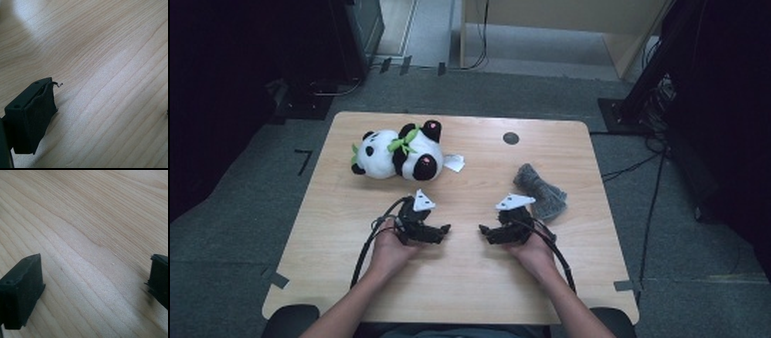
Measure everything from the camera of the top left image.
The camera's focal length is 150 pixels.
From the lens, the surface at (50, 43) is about thirteen centimetres away.
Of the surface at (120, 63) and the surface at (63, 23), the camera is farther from the surface at (63, 23).
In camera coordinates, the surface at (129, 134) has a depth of ten centimetres.
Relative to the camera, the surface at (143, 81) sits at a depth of eleven centimetres.
